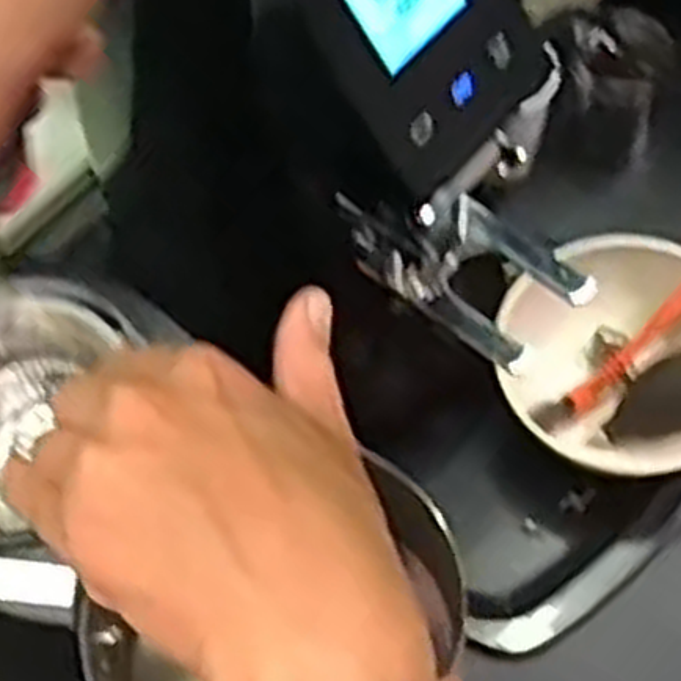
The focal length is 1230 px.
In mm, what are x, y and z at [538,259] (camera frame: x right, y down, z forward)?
(99, -40, 615)

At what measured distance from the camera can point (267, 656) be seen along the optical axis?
0.31 meters

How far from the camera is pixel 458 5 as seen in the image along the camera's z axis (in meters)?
0.50

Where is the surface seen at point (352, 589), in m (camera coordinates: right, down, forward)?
(0.003, 0.066, 0.323)

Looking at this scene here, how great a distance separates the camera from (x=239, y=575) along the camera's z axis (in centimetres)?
32.3

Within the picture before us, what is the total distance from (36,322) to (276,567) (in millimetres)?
168

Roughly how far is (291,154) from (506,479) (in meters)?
0.26

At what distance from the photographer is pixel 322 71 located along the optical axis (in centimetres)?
53.2

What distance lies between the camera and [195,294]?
0.69 m

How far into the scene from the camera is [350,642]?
12.43 inches

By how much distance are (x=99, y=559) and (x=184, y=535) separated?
27mm

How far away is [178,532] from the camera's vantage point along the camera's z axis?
13.04 inches

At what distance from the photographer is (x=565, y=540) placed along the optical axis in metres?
0.72

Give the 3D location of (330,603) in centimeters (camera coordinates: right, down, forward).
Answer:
(-0.3, 7.0, 32.0)

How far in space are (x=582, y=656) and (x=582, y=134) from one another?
383mm

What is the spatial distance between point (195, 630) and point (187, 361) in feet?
0.27

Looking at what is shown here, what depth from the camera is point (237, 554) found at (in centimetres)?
32.6
